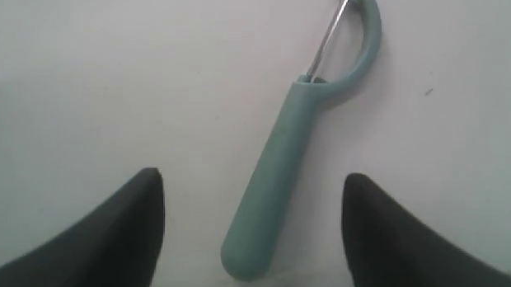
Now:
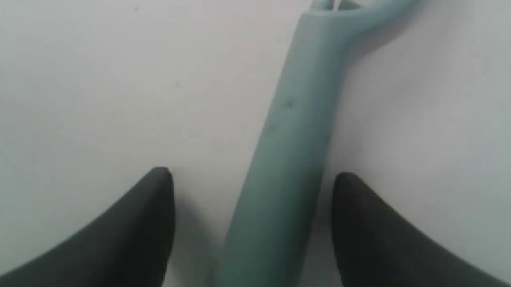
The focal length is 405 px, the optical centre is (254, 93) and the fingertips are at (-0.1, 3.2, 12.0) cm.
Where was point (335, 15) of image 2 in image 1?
[311, 85]
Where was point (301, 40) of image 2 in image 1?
[291, 95]
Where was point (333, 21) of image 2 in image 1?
[310, 89]
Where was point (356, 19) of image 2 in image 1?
[324, 89]
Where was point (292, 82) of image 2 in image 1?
[284, 117]
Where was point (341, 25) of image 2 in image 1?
[315, 91]
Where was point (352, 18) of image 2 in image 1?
[321, 88]
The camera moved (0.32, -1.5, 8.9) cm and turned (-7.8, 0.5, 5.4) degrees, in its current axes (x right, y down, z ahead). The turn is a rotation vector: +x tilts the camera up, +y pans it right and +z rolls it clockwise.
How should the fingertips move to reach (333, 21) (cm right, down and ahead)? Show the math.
Match in image 1: (310, 89)
Lens distortion: small
With the camera's turn undone = (310, 89) rotated by (7.8, -0.5, -5.4) degrees = (304, 28)
Disparity in x = 304 − 333 = -29 px
Pixels from centre = 304 − 254 = 50 px
Depth = (focal length × move right − pixels from centre × move ahead) ÷ disparity = (405 × 0.32 − 50 × 8.9) ÷ (-29) = (129.6 − 445) ÷ (-29) = -315.4 ÷ (-29) = 10.9 cm
Right of the camera = (x − centre x) × depth ÷ focal length = (333 − 254) × 10.9 ÷ 405 = 2.1 cm
Down from the camera = (y − centre y) × depth ÷ focal length = (21 − 93) × 10.9 ÷ 405 = -1.9 cm
From the fingertips = (right, down, depth) − fingertips = (2.1, -1.9, 10.9) − (-0.1, 3.2, 12.0) = (2.2, -5.1, -1.1) cm
Would the fingertips close on that exact spot? no
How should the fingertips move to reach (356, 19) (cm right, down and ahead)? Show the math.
Match in image 1: (324, 89)
Lens distortion: small
With the camera's turn undone = (324, 89) rotated by (7.8, -0.5, -5.4) degrees = (318, 27)
Disparity in x = 318 − 356 = -38 px
Pixels from centre = 318 − 254 = 64 px
Depth = (focal length × move right − pixels from centre × move ahead) ÷ disparity = (405 × 0.32 − 64 × 8.9) ÷ (-38) = (129.6 − 569.6) ÷ (-38) = -440 ÷ (-38) = 11.6 cm
Right of the camera = (x − centre x) × depth ÷ focal length = (356 − 254) × 11.6 ÷ 405 = 2.9 cm
Down from the camera = (y − centre y) × depth ÷ focal length = (19 − 93) × 11.6 ÷ 405 = -2.1 cm
From the fingertips = (right, down, depth) − fingertips = (2.9, -2.1, 11.6) − (-0.1, 3.2, 12.0) = (3.0, -5.3, -0.4) cm
Would the fingertips close on that exact spot? no
